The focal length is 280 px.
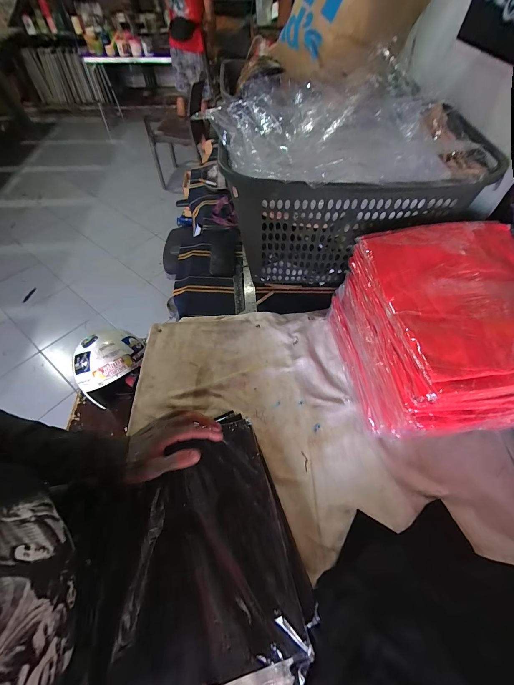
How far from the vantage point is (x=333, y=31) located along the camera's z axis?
0.605 metres

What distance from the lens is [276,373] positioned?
0.609 meters

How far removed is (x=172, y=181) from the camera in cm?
240.8

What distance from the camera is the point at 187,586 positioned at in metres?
0.371

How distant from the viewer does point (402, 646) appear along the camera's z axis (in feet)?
0.964

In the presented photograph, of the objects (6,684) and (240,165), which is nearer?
(6,684)

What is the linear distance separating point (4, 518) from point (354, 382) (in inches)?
20.06

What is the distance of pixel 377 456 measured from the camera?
20.24 inches

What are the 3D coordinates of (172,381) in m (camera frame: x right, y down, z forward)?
(-0.178, 0.082, 0.596)

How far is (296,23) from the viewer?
23.44 inches

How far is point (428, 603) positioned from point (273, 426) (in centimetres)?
31.1

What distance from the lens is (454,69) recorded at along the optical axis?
656 millimetres

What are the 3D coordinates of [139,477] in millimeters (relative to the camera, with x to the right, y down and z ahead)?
(-165, 189, 393)

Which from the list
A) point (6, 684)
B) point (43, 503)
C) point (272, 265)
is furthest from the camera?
point (272, 265)

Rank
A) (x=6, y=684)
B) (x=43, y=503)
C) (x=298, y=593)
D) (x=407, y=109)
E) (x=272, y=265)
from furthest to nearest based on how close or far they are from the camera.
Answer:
(x=272, y=265) > (x=407, y=109) > (x=298, y=593) > (x=43, y=503) > (x=6, y=684)

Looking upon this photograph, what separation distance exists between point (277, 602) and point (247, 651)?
5.8 centimetres

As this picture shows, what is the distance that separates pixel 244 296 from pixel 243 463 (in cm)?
44.0

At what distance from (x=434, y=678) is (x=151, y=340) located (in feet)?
2.149

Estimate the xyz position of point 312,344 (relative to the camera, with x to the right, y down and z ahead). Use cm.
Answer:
(12.7, 0.4, 64.4)

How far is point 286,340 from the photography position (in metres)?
0.649

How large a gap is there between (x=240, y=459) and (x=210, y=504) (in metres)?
0.079

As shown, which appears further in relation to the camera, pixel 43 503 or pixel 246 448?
pixel 246 448

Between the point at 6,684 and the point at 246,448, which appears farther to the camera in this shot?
the point at 246,448
